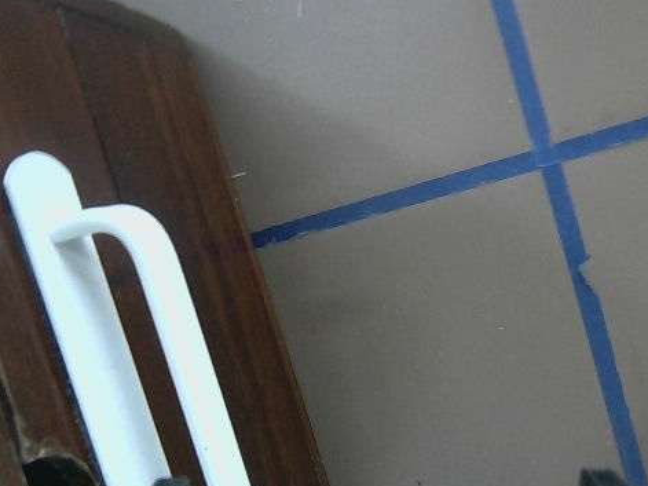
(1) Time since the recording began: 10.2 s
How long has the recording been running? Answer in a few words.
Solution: 10.2 seconds
(2) What's the distance to the spot at (571, 474) from the camera position, in mm?
Solution: approximately 322 millimeters
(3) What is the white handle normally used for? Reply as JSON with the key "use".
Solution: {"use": "gripping and pulling"}
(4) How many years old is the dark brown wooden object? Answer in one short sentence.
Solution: The photo can't show how old the wooden object is.
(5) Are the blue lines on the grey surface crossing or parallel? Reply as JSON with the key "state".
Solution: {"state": "crossing"}
